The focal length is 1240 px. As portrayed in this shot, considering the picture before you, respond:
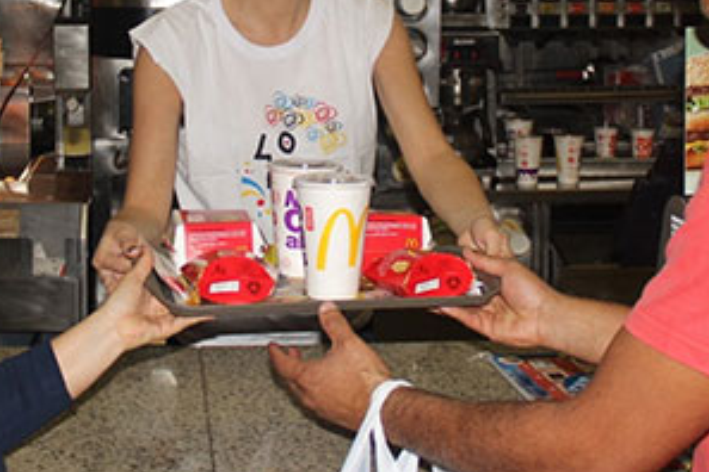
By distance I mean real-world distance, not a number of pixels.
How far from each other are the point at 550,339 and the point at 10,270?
11.5 feet

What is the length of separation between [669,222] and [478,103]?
4.10 m

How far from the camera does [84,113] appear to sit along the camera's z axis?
5915 mm

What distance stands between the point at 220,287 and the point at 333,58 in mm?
1139

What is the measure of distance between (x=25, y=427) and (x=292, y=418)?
2.12 feet

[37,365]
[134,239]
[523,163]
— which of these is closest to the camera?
[37,365]

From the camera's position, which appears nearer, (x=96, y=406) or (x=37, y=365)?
(x=37, y=365)

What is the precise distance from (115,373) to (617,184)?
481 centimetres

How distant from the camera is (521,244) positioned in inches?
98.3

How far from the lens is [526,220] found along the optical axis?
7.14 metres

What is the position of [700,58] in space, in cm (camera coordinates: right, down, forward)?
(69, -35, 246)

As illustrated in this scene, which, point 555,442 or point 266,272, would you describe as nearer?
point 555,442

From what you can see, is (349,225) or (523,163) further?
(523,163)

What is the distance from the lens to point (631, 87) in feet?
23.0

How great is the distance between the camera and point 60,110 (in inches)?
234

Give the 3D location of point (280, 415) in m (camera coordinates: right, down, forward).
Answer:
(-0.14, 0.34, 2.42)

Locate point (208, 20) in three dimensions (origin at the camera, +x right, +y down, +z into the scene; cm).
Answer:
(-36, -54, 304)

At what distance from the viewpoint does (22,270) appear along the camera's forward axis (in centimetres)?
522

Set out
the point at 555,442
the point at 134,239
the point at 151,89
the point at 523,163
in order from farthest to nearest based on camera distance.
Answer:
1. the point at 523,163
2. the point at 151,89
3. the point at 134,239
4. the point at 555,442

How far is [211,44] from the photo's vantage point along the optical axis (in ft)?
9.93

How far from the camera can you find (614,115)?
7465 millimetres

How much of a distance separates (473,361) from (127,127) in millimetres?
2937

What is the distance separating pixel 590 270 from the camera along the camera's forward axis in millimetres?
5281
